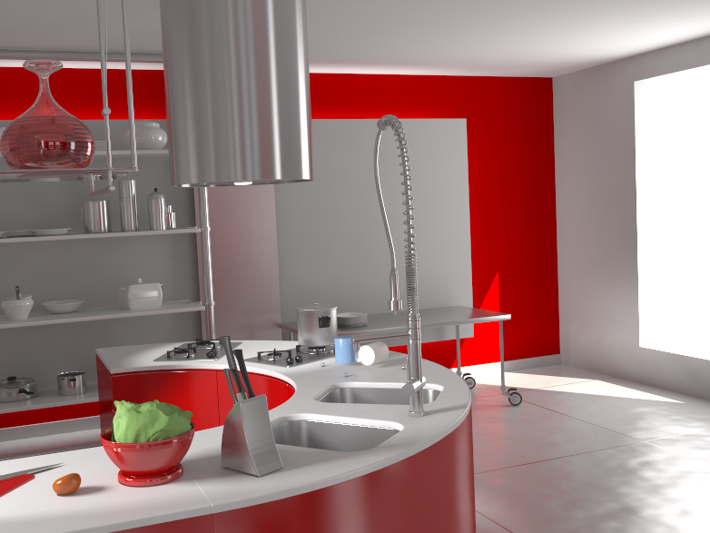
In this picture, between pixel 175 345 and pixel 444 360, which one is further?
pixel 444 360

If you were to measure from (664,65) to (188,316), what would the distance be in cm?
399

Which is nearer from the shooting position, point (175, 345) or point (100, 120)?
point (175, 345)

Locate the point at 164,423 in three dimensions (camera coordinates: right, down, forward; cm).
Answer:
(-45, 37, 189)

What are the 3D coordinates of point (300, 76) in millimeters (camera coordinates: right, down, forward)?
(-233, -816, 3450)

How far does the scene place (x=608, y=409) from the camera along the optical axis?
5.81 m

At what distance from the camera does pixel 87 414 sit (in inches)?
228

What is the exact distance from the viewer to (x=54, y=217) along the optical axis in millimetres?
5355

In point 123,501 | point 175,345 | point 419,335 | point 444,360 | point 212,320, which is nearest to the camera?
point 123,501

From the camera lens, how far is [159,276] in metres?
5.66

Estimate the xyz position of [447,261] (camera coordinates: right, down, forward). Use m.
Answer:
(0.75, -0.04, 6.61)

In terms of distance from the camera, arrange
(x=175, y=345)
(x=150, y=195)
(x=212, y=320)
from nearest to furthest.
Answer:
(x=175, y=345)
(x=150, y=195)
(x=212, y=320)

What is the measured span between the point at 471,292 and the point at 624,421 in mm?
1701

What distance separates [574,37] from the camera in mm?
5533

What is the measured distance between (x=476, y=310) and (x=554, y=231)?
155 cm

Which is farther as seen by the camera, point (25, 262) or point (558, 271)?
point (558, 271)

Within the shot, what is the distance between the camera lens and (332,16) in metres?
4.55

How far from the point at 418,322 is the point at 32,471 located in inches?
45.0

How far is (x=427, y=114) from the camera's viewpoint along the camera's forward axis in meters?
6.80

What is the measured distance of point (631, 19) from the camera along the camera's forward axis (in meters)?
5.06

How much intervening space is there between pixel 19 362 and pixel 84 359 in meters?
0.42

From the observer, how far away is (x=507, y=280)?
7.21 m

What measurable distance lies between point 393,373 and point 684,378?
12.7 feet
